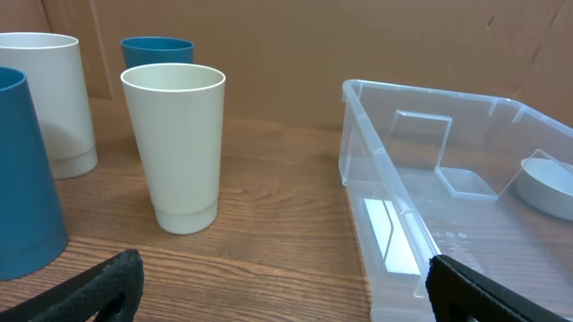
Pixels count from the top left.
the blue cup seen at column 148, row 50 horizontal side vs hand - Left
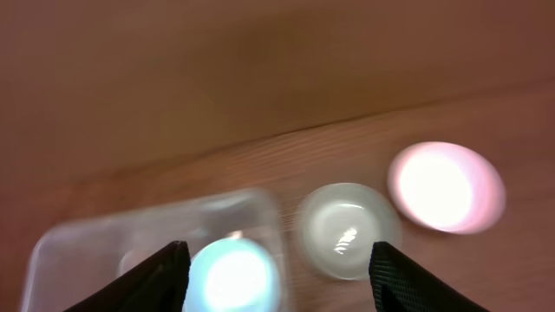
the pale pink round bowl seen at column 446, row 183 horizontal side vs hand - Right
